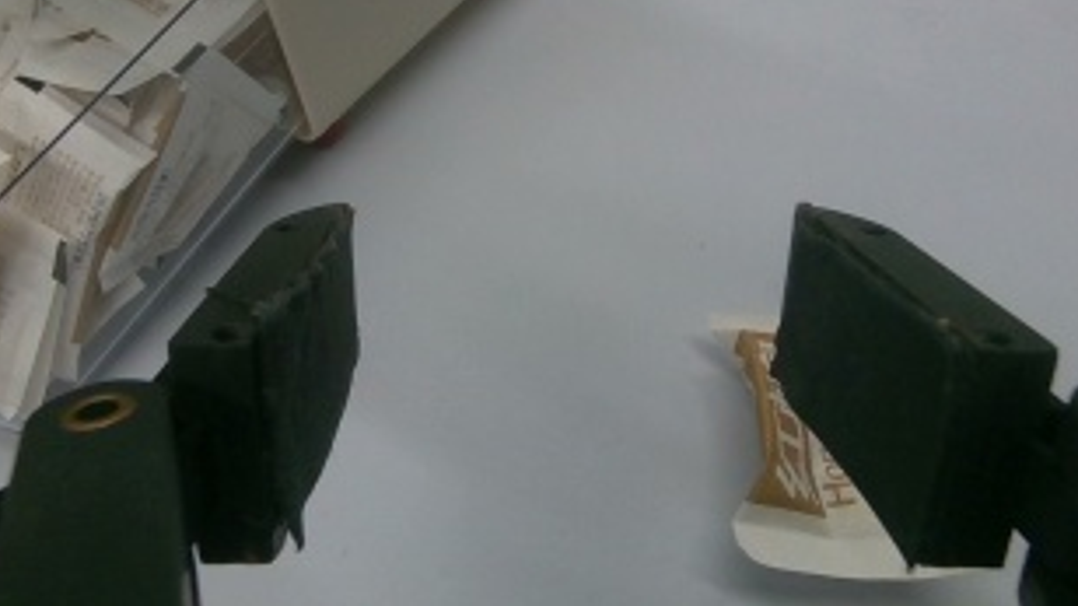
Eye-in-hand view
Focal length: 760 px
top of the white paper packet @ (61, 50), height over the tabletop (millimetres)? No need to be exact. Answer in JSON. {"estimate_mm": 74}
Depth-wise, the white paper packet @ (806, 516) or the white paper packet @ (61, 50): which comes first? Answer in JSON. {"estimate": "white paper packet @ (806, 516)"}
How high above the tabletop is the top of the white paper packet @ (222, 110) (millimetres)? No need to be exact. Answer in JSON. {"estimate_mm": 62}
